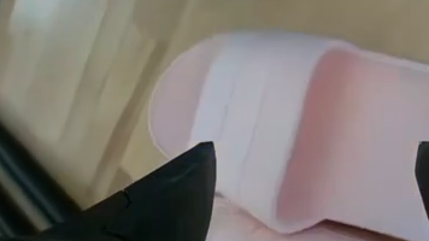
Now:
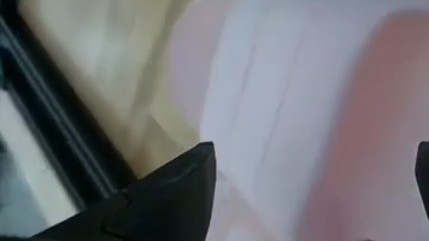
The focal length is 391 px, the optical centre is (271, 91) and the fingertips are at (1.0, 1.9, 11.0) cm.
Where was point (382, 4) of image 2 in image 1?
[320, 45]
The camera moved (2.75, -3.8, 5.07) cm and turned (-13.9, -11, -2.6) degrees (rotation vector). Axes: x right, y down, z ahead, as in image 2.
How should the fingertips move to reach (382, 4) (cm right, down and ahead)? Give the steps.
In image 1: (320, 45)
Lens distortion: small
With the camera's turn undone = (320, 45) rotated by (13.9, 11, 2.6) degrees = (410, -57)
Parallax in y = -57 - 4 = -61 px
Pixels from centre = -57 - 91 = -148 px
Depth = (focal length * move down - pixels from centre * move ahead) / parallax = (391 * (-3.8) - (-148) * 5.07) / (-61) = (-1485.8 - (-750.36)) / (-61) = -735.44 / (-61) = 12.1 cm
Right of the camera = (x - centre x) * depth / focal length = (382 - 271) * 12.1 / 391 = 3.4 cm
Down from the camera = (y - centre y) * depth / focal length = (4 - 91) * 12.1 / 391 = -2.7 cm
From the fingertips = (right, down, depth) - fingertips = (3.4, -2.7, 12.1) - (1.0, 1.9, 11.0) = (2.4, -4.6, 1.1) cm
Would closing now pinch that exact spot? no
